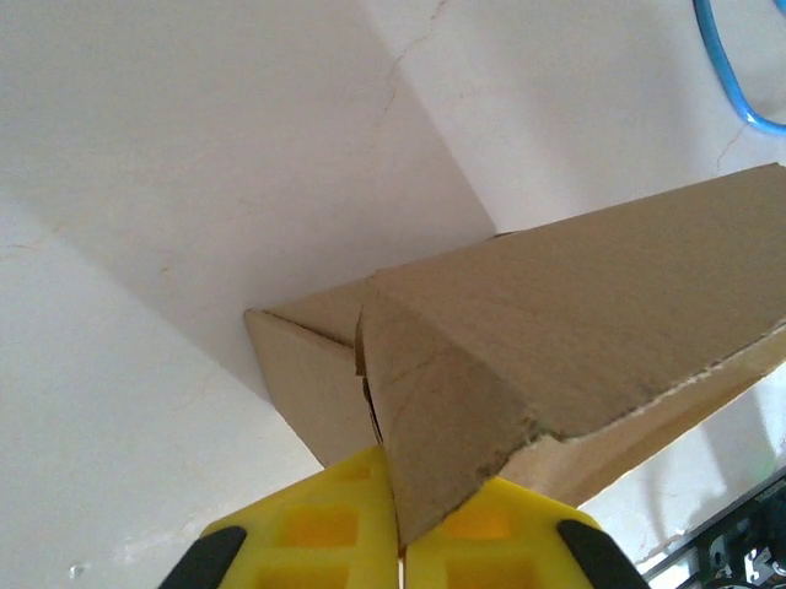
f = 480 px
**Question:** Relative to the blue stethoscope at x=714, y=36, is a leftward gripper move in the camera view a move away from or toward it?
(A) away from (B) toward
**Answer:** (A)

**Question:** If the right side of the image is trimmed away right up to the gripper, is the blue stethoscope at x=714, y=36 removed?
(A) no (B) yes
**Answer:** (B)

**Question:** Could the gripper sweep through the whole right half of the photo and hit the part of the box at x=542, y=356?
(A) yes (B) no
**Answer:** (A)

